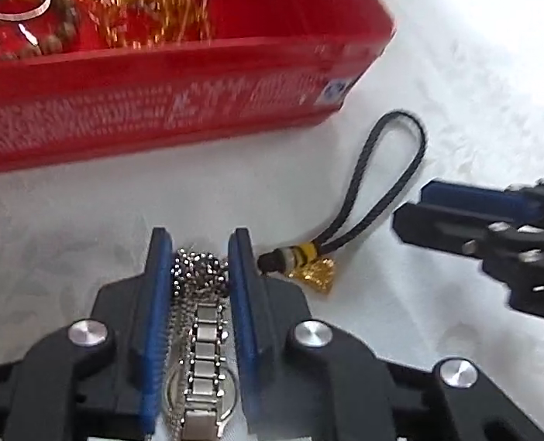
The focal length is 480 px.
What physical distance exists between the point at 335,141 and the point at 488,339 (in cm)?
14.1

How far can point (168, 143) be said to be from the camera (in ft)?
0.674

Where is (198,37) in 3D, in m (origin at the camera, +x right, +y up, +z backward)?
(-0.038, 0.097, -0.239)

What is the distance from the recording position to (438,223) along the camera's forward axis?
0.623 feet

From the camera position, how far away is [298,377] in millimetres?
81

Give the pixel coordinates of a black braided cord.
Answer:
[383,156]

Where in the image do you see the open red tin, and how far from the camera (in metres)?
[87,117], 0.162 metres

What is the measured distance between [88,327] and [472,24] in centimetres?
40.6

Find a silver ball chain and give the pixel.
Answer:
(197, 266)

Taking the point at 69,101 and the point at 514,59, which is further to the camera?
the point at 514,59

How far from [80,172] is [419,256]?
171 mm

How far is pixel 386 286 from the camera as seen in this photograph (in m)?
0.228

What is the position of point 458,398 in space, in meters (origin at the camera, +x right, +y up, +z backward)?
(0.031, -0.030, -0.070)

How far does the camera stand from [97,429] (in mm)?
69

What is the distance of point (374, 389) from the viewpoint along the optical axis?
72 mm

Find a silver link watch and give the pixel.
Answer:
[204,384]

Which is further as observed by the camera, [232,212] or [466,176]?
[466,176]

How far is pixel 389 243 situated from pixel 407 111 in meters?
0.094

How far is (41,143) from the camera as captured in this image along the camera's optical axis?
16.5 cm

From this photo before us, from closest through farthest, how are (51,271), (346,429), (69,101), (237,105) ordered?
(346,429) < (69,101) < (51,271) < (237,105)

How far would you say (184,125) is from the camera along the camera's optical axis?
196 mm
